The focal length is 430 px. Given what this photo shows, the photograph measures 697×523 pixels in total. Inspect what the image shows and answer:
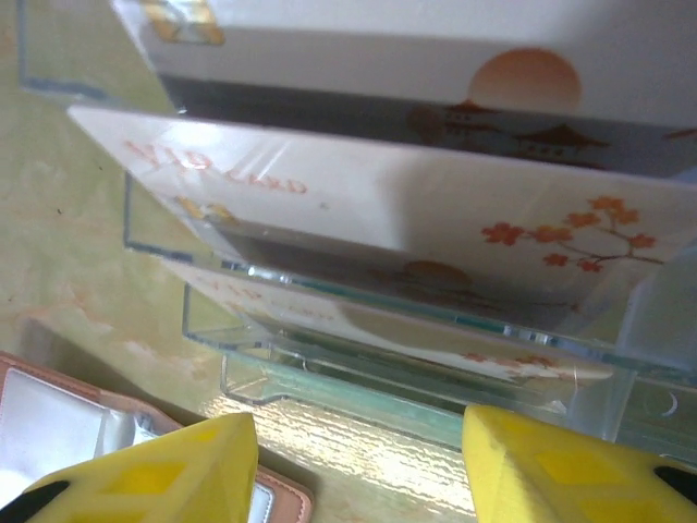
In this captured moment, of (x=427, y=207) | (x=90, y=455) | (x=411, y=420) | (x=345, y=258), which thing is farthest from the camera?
(x=90, y=455)

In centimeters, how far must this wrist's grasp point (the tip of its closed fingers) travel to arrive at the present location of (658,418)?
9.5

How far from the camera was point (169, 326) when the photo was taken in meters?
0.174

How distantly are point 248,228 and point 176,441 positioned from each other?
0.041 metres

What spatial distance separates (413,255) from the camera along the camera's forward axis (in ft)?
0.236

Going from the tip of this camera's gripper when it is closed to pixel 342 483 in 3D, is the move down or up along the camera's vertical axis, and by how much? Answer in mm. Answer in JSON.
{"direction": "down", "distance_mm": 46}

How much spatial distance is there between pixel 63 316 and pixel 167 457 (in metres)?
0.156

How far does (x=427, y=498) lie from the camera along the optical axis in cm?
14.8

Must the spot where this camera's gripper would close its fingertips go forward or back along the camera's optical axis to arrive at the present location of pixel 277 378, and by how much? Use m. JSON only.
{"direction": "forward", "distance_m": 0.068}

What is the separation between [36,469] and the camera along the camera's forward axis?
18.6 cm

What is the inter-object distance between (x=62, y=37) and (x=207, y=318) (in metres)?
0.135

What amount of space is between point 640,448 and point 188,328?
0.162 m

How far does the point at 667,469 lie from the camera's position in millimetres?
63

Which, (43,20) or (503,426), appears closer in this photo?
(503,426)

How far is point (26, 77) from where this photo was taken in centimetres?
18.5

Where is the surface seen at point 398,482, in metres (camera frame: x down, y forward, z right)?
(0.079, 0.151, 0.017)

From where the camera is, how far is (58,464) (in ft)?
0.602

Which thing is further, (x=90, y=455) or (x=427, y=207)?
(x=90, y=455)

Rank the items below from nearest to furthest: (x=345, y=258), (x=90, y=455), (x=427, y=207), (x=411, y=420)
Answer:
(x=427, y=207) < (x=345, y=258) < (x=411, y=420) < (x=90, y=455)

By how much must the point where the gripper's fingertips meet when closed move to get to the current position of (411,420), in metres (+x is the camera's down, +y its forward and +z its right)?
(0.018, 0.054, 0.019)

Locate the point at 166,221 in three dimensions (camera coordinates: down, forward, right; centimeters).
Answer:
(-1.6, 17.0, -7.5)

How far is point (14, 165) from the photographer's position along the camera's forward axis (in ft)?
0.630

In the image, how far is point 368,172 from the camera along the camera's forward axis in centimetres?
5.5

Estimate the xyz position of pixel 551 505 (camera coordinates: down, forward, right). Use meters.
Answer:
(0.032, 0.056, 0.026)

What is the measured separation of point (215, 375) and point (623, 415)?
144mm

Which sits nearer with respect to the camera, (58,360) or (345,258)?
(345,258)

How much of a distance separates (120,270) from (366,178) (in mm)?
159
